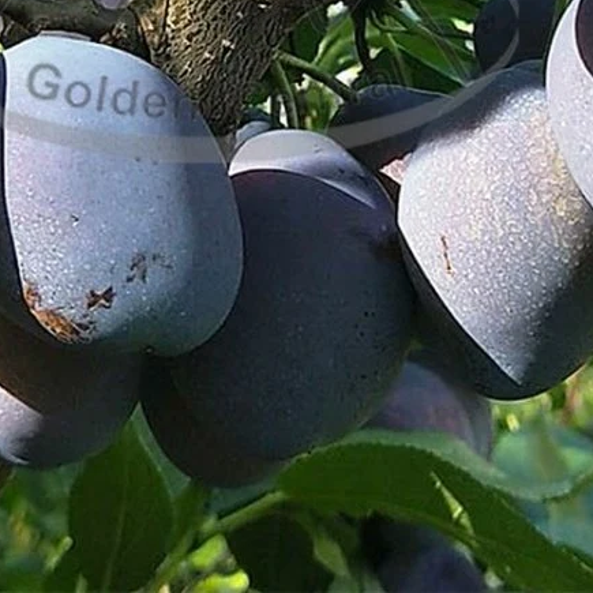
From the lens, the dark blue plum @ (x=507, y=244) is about 35 cm away.
